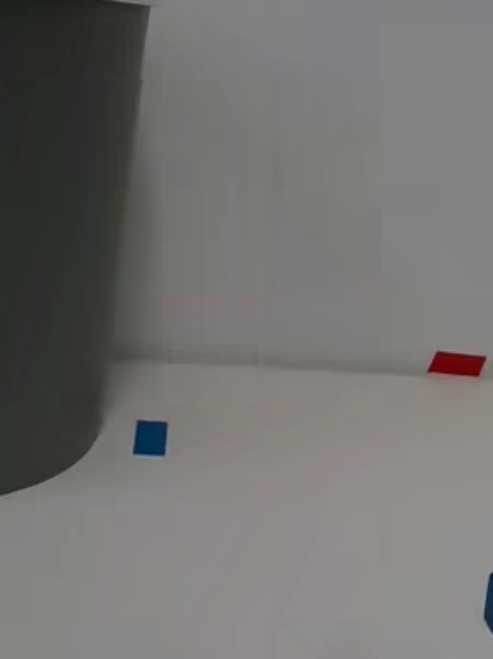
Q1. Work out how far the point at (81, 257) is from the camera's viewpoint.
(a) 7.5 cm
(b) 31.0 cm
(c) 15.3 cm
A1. (b) 31.0 cm

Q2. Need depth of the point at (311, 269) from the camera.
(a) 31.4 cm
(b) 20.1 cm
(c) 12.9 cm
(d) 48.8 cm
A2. (d) 48.8 cm

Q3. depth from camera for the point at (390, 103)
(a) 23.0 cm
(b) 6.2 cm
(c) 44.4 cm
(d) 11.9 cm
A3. (c) 44.4 cm

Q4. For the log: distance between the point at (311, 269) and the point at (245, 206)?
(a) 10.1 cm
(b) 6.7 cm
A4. (b) 6.7 cm

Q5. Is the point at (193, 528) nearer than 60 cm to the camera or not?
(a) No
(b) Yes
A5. (b) Yes

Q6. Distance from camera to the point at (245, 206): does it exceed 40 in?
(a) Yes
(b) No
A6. (b) No

